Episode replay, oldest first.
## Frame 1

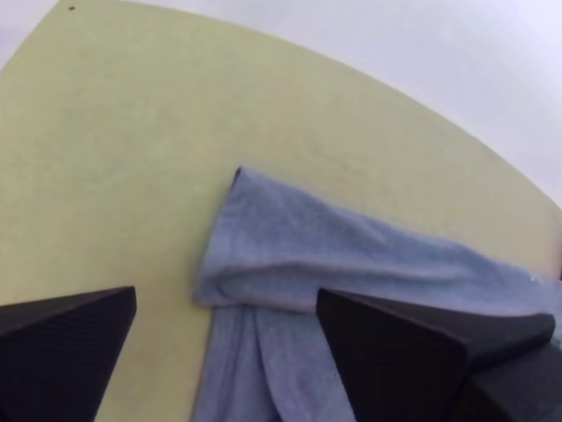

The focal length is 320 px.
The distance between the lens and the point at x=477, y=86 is 454 mm.
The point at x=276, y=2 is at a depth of 372 mm.
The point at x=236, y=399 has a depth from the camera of 167 mm.
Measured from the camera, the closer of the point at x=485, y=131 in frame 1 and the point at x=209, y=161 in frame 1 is the point at x=209, y=161 in frame 1.
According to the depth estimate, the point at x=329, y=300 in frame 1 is 104 mm from the camera.
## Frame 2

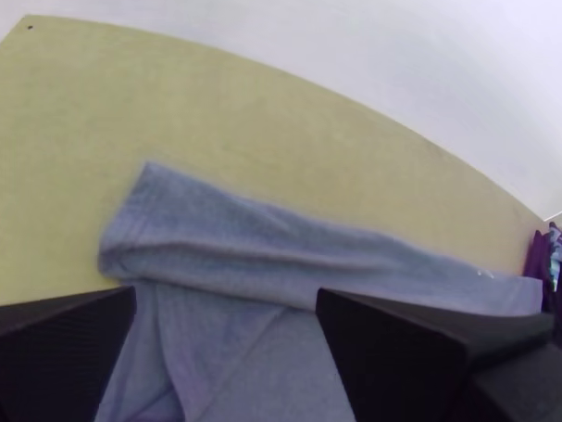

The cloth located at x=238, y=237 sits 250 mm from the camera.
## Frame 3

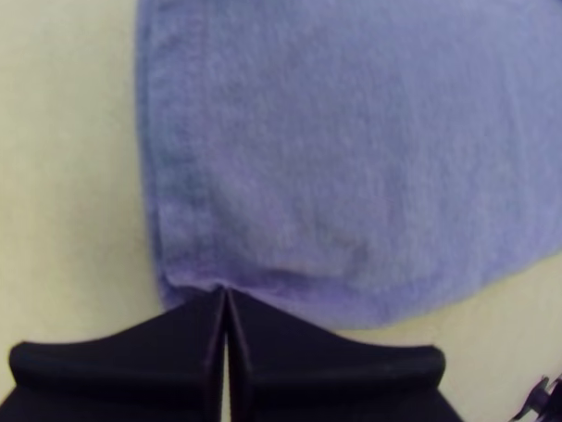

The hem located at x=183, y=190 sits 121 mm from the camera.
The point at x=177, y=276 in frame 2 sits 216 mm from the camera.
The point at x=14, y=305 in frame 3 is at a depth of 106 mm.
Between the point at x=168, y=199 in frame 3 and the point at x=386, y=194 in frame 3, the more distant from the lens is the point at x=386, y=194 in frame 3.
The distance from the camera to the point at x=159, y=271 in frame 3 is 123 mm.
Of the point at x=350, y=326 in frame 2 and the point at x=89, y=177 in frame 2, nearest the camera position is the point at x=350, y=326 in frame 2.
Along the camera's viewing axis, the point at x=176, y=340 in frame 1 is 168 mm out.
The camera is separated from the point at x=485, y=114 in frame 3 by 159 mm.
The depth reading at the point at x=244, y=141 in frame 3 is 125 mm.
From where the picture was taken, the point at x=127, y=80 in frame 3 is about 109 mm away.
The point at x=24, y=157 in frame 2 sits 194 mm from the camera.
